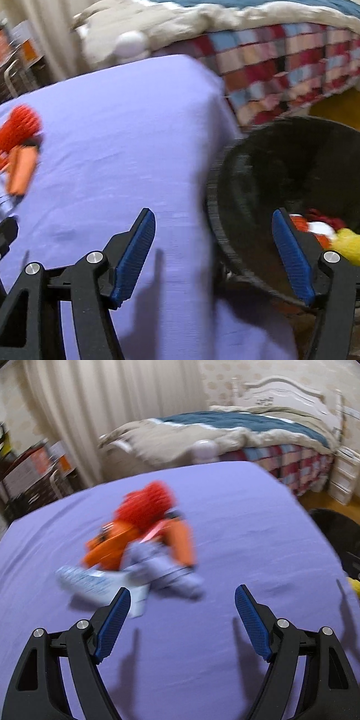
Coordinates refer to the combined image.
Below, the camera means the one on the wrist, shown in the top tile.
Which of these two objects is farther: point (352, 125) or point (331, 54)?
point (352, 125)

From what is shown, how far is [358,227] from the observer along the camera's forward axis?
27.1cm

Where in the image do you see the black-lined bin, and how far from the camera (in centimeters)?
(224,176), 27.0 centimeters

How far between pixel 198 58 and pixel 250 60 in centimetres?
16.5

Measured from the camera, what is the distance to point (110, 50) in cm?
41.9

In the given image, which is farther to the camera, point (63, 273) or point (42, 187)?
point (42, 187)

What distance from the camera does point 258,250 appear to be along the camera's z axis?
0.240m

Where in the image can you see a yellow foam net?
[357,243]

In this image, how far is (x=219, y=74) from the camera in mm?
510

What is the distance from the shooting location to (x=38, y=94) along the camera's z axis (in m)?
0.363

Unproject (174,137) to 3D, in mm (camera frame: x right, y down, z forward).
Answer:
(-5, -37, 200)

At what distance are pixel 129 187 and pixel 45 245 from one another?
0.088 metres

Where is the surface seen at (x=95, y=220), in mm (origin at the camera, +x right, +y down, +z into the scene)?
(-63, 31, 160)

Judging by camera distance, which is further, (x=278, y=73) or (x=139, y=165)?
(x=278, y=73)

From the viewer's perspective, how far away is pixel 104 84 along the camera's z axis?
31.0cm

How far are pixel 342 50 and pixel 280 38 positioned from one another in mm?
456

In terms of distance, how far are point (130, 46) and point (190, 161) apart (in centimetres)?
29.1

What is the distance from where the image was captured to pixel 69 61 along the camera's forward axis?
5.394ft

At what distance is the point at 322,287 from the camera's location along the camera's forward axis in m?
0.059

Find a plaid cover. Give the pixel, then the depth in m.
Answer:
[287,65], 0.594 m
